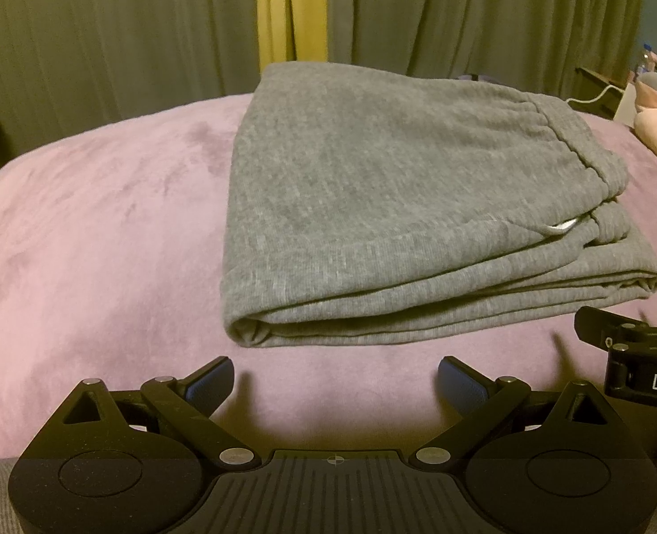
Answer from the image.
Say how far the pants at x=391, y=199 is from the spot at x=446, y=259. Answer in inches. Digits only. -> 2.6
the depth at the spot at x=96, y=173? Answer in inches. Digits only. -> 12.6
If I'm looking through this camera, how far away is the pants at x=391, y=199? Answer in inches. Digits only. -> 8.3
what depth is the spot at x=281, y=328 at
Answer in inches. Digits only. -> 7.1
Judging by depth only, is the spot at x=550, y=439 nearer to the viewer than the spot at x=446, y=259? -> yes
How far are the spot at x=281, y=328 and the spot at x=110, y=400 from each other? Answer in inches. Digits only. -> 4.4
